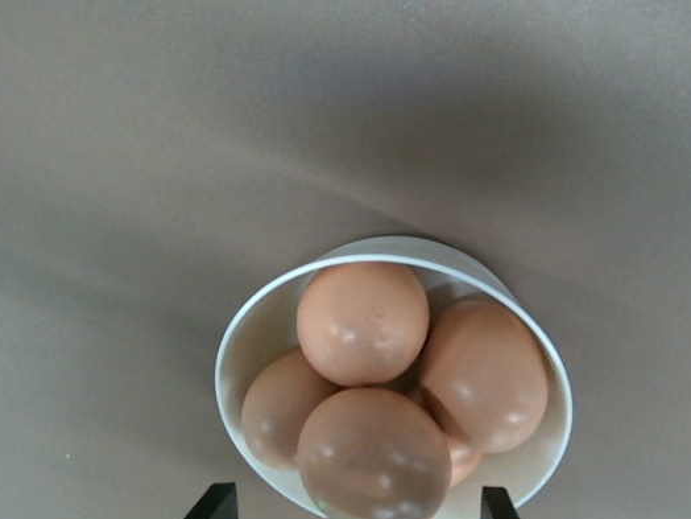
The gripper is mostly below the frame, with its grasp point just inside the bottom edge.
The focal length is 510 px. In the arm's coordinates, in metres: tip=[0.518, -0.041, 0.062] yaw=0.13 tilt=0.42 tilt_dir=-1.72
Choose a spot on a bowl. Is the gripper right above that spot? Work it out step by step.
Bowl: at (263, 329)
Where the gripper would land: (362, 505)
Offset right in the picture ≈ -0.041 m
Offset up in the picture ≈ 0.039 m
Picture right, in the arm's axes = (cos(yaw), sin(yaw)) = (cos(0.13), sin(0.13)) = (0.992, 0.130)
Picture up, in the arm's axes = (-sin(yaw), cos(yaw)) = (-0.130, 0.992)
Move = offset right × picture right + offset up × picture up = -0.041 × (0.992, 0.130) + 0.039 × (-0.130, 0.992) = (-0.046, 0.033) m
New position = tip + move = (0.518, -0.041) + (-0.046, 0.033) = (0.472, -0.008) m
Length of the move = √((-0.046)² + 0.033²) = 0.057 m
Lined up (within 0.02 m)? 0.057 ≥ 0.02, so no
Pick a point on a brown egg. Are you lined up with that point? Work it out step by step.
Brown egg: at (373, 461)
Where the gripper would land: (362, 505)
Offset right in the picture ≈ 0.007 m
Offset up in the picture ≈ 0.028 m
Picture right, in the arm's axes = (cos(yaw), sin(yaw)) = (cos(0.13), sin(0.13)) = (0.992, 0.130)
Picture up, in the arm's axes = (-sin(yaw), cos(yaw)) = (-0.130, 0.992)
Move = offset right × picture right + offset up × picture up = 0.007 × (0.992, 0.130) + 0.028 × (-0.130, 0.992) = (0.003, 0.029) m
New position = tip + move = (0.518, -0.041) + (0.003, 0.029) = (0.521, -0.012) m
Length of the move = √(0.003² + 0.029²) = 0.029 m
Lined up (within 0.02 m)? 0.029 ≥ 0.02, so no
